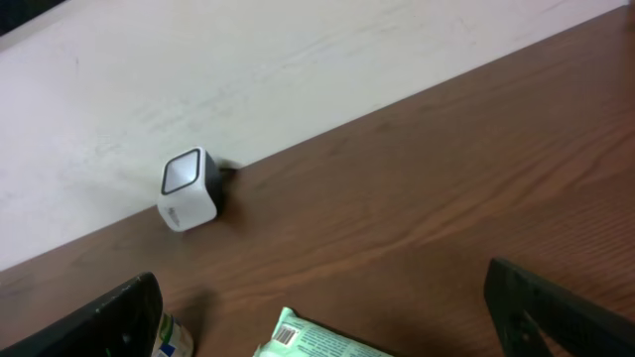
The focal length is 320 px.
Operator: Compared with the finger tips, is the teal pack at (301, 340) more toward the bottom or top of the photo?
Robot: The teal pack at (301, 340) is closer to the bottom edge than the finger tips.
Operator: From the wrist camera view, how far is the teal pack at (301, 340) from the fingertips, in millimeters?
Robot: Estimated at 180 millimeters.
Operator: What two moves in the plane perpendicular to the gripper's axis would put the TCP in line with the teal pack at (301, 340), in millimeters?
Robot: It's 11 millimeters to the left and 148 millimeters down in the gripper's frame.
